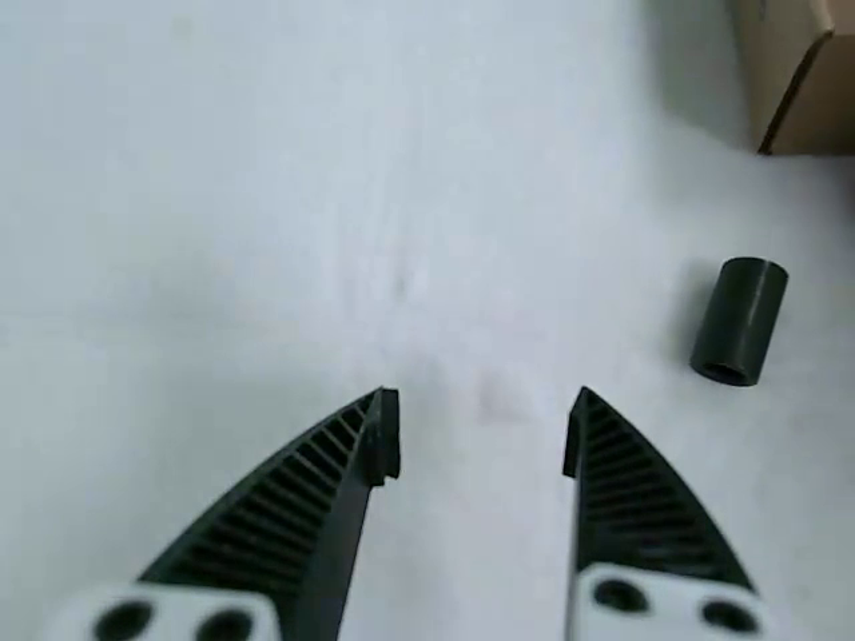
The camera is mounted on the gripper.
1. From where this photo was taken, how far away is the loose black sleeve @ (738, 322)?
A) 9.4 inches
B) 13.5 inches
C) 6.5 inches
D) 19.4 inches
C
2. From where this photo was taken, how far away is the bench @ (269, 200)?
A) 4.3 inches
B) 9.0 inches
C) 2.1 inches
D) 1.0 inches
B
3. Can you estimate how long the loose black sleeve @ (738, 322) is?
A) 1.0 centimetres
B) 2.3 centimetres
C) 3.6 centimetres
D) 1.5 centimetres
C
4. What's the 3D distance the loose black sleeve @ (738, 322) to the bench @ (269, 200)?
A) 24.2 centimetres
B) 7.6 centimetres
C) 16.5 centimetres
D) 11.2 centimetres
C
